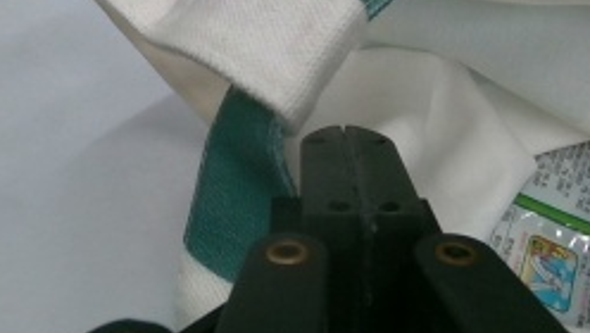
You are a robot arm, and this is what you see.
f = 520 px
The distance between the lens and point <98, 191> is 228 mm.
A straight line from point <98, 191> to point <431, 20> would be 157 mm long.
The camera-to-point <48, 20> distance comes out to 262 mm.
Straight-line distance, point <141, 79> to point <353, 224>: 199 mm.
